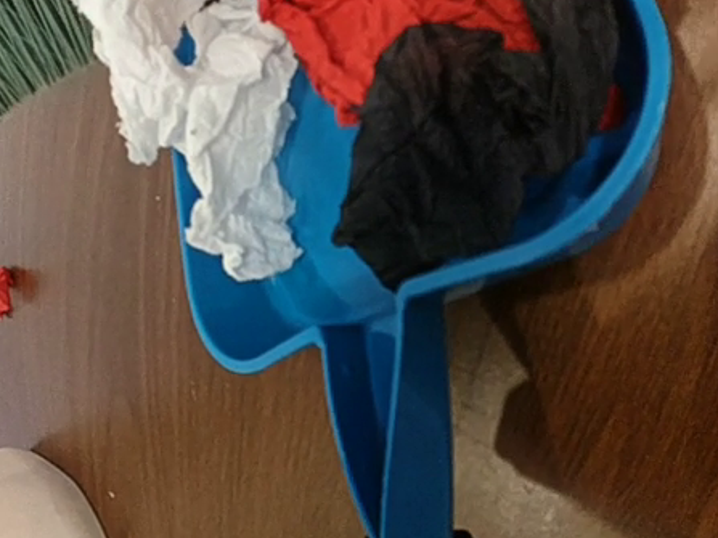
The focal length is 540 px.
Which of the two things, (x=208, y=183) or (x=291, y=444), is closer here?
(x=208, y=183)

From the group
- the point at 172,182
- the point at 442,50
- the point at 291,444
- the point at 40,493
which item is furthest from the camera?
the point at 40,493

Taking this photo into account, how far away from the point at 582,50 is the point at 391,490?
0.068 meters

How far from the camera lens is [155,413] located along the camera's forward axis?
0.669ft

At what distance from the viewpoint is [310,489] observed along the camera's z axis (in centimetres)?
15.0

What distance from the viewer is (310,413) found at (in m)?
0.146

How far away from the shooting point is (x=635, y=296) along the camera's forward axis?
0.294 ft

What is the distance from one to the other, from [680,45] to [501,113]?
0.039m

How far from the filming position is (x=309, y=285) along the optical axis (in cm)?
12.6

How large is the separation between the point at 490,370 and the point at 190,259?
0.075 meters

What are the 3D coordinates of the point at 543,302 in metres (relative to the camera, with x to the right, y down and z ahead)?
(0.036, 0.007, 0.101)

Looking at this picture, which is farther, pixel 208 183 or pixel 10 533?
pixel 10 533

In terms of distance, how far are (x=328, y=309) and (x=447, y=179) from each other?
5.1 centimetres

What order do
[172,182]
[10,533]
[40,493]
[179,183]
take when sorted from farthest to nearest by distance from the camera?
1. [40,493]
2. [10,533]
3. [172,182]
4. [179,183]

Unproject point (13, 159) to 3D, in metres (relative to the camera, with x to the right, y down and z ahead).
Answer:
(-0.224, -0.070, 0.298)

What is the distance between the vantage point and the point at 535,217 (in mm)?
92

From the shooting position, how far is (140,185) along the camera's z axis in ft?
0.621

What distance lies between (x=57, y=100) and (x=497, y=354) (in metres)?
0.251

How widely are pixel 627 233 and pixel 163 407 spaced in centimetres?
17.7

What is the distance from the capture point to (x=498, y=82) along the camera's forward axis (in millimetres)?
77

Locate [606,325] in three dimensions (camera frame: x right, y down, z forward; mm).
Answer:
(46, 11, 94)

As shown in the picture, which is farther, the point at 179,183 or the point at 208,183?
the point at 179,183

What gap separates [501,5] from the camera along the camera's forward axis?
79 mm
